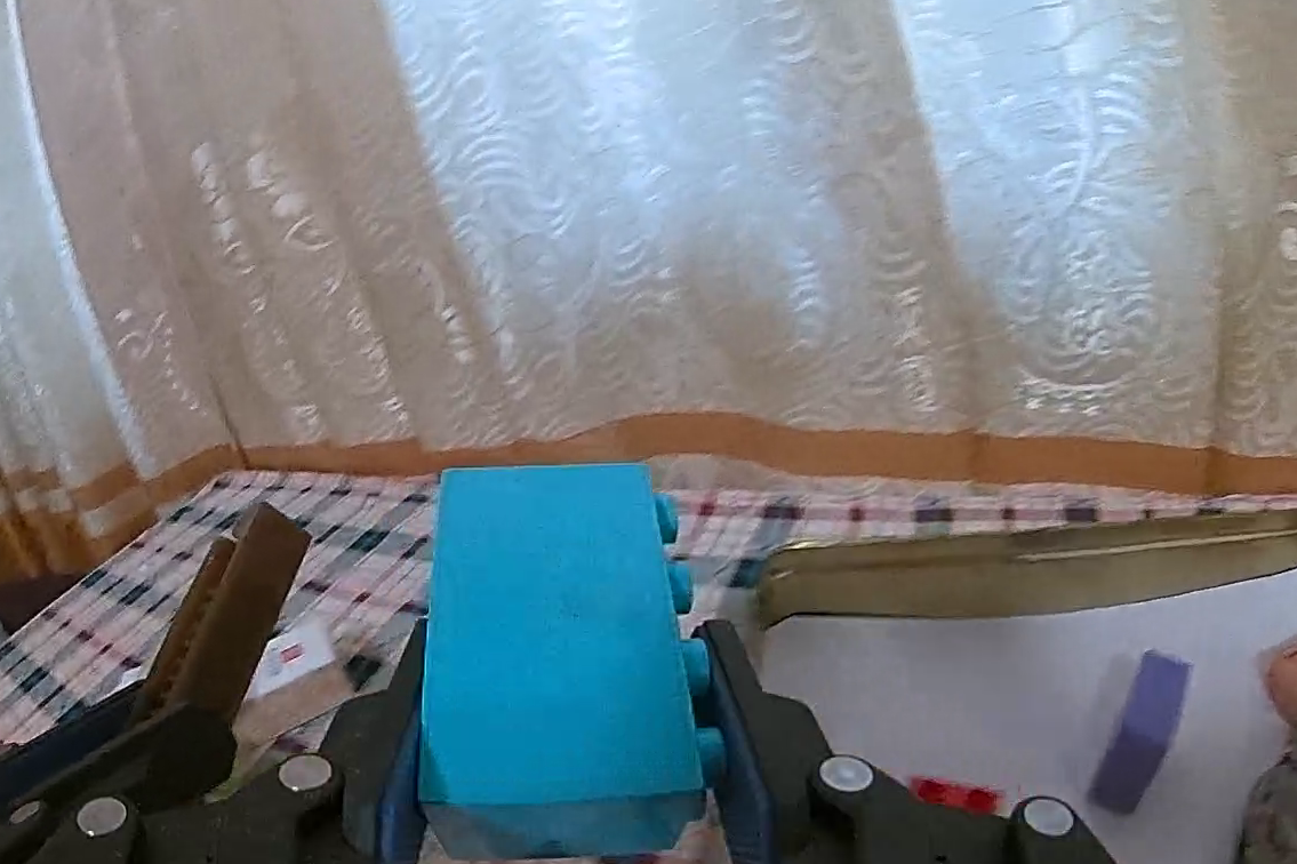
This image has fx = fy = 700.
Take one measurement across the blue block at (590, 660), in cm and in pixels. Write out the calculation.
Actual span ≈ 4.1 cm
Edge pixels: (425, 666), (703, 656)
Span in pixels = √((703 - 425)² + (666 - 656)²) = 278 px
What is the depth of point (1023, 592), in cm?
24.1
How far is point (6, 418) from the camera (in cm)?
79.6
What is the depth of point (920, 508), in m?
0.344
